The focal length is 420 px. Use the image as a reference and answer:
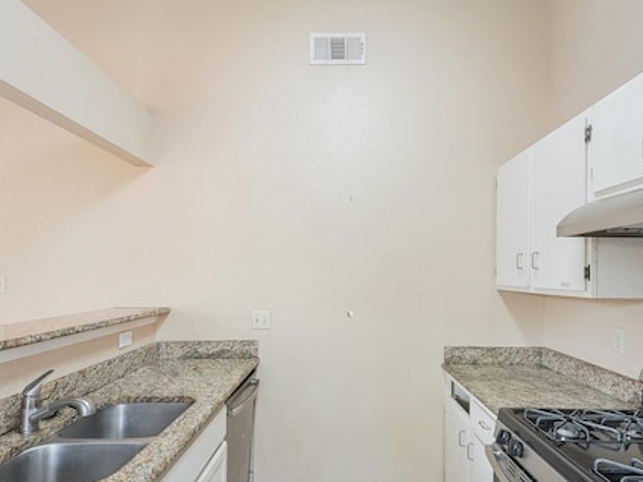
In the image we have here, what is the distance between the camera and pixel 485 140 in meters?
2.72

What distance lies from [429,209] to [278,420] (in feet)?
5.49

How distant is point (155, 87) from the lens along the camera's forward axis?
9.41 ft

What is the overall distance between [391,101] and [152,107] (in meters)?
1.54

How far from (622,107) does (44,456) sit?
234cm

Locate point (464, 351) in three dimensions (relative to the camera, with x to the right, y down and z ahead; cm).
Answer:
(92, 72, 262)

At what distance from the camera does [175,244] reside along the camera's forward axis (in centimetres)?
278

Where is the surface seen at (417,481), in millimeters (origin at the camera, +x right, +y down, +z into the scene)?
(613, 1535, 2566)

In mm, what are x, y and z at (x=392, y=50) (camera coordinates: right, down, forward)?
(468, -1212, 2788)

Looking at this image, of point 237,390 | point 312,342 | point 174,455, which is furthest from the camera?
point 312,342

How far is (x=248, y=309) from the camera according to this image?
2.73m

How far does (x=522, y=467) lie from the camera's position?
1.34 m

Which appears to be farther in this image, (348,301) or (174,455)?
(348,301)

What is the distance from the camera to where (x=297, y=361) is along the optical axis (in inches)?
106

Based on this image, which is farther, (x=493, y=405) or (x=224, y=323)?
(x=224, y=323)

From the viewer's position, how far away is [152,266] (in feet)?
9.10

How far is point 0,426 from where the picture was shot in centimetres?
145

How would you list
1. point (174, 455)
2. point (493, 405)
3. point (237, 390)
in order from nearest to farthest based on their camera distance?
point (174, 455) < point (493, 405) < point (237, 390)

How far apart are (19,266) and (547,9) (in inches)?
149

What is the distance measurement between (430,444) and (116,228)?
96.3 inches

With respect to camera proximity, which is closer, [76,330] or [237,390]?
[76,330]

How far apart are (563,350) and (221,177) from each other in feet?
7.76

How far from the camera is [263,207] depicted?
2.76 m
